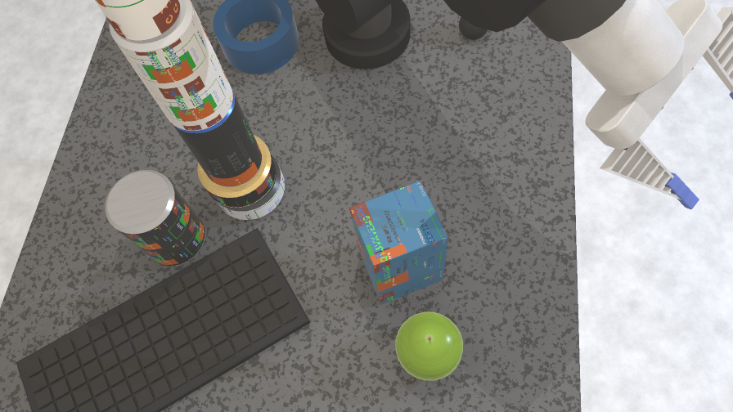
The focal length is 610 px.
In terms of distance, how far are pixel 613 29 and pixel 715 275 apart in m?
1.295

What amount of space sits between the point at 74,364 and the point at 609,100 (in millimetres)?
595

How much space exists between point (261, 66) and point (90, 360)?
41.7cm

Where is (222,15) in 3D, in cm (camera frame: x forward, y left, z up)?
(81.5, 19.1, 25.3)

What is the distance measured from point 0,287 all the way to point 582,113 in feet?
5.251

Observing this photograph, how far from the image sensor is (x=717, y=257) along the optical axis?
1469mm

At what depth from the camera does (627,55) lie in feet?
1.285

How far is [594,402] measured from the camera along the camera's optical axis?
4.442ft

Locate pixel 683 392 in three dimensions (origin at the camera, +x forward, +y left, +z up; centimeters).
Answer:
(134.9, -69.8, -41.2)

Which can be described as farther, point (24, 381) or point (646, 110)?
point (24, 381)

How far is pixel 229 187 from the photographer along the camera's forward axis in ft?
2.234

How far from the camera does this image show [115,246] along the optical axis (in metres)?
0.739

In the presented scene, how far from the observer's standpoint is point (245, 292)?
27.08 inches

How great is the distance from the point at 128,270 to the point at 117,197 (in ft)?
0.399

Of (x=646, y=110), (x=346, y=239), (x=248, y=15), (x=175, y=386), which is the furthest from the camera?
(x=248, y=15)

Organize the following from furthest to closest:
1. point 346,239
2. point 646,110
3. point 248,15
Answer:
point 248,15 → point 346,239 → point 646,110

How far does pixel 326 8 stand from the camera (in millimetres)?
763

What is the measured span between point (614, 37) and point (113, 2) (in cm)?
33.2

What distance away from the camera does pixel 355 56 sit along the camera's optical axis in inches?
31.28

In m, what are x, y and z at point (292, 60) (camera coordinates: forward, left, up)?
(0.836, 0.101, 0.199)

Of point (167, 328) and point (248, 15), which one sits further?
point (248, 15)

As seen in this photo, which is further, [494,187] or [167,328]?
[494,187]

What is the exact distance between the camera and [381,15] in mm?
770
